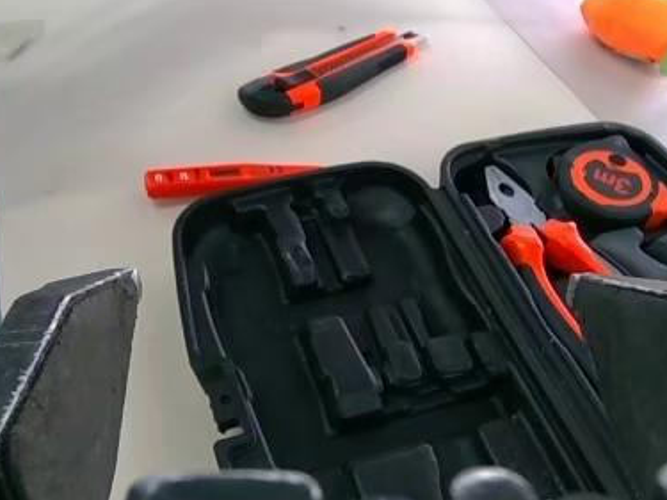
how far is the round orange tape measure at [609, 187] from the black-and-orange utility knife at [308, 84] in real life
Give it in cm. Leave out the unit.
18.7
Which is closer to where the photo was taken from, the black-and-orange utility knife at [308, 84] or the round orange tape measure?
round orange tape measure
I'm curious how wide the round orange tape measure is. Give it in cm. Leave out the unit.
5.9
